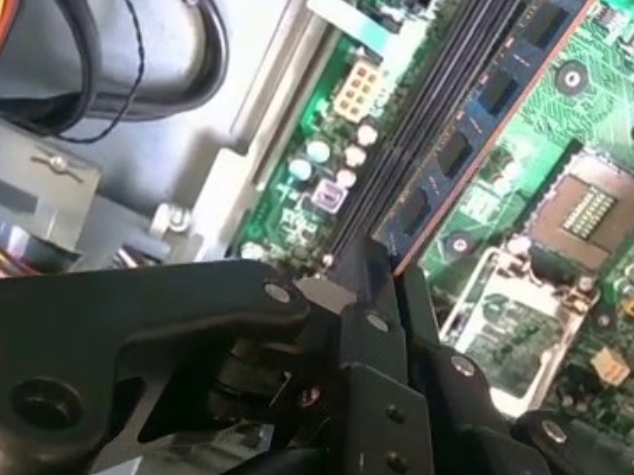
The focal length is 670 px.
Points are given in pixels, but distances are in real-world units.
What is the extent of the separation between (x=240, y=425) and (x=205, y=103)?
184mm

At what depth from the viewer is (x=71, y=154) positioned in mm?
219

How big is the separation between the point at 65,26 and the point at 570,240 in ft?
0.685

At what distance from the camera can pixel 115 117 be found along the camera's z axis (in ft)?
0.850

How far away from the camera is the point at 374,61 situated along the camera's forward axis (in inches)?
9.23

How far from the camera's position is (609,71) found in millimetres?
242

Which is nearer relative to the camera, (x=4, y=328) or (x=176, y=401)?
(x=4, y=328)

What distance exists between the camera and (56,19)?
25.5 cm

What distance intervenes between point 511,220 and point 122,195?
0.159 meters

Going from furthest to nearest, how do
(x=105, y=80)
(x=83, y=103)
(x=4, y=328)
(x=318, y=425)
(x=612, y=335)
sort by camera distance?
(x=612, y=335), (x=105, y=80), (x=83, y=103), (x=318, y=425), (x=4, y=328)

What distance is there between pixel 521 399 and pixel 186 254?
0.506 ft

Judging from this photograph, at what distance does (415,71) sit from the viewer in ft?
0.791

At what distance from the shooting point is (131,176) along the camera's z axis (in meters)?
0.280

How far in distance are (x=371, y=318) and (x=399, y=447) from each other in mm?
42

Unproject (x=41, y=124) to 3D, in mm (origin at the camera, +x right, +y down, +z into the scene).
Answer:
(-97, -39, 246)

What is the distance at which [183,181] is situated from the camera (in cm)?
28.0

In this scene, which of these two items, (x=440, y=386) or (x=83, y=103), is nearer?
(x=440, y=386)

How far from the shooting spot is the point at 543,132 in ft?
0.825

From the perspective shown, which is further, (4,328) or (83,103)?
(83,103)

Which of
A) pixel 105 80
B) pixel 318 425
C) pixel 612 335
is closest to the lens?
pixel 318 425

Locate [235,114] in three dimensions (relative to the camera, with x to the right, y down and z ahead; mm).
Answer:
(-31, -48, 269)

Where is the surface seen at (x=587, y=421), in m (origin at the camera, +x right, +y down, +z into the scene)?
(0.129, 0.088, 0.306)

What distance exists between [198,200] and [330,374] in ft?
0.585
